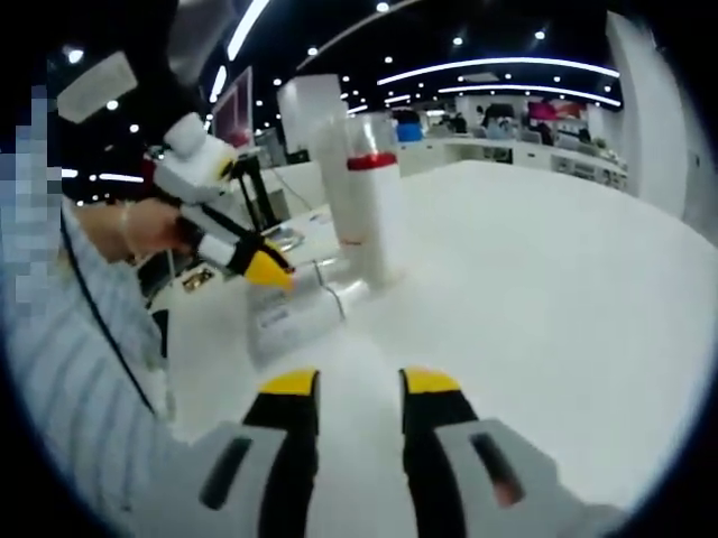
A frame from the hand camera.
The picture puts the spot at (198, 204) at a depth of eighteen centimetres.
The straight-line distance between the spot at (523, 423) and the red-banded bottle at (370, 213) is twenty centimetres.
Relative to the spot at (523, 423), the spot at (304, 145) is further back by four hundred one centimetres.
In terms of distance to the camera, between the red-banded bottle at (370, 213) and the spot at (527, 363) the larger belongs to the red-banded bottle at (370, 213).
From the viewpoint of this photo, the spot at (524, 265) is twenty-two centimetres away.
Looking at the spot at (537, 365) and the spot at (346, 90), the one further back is the spot at (346, 90).
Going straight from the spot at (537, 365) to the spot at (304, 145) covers four hundred eighty-five centimetres.
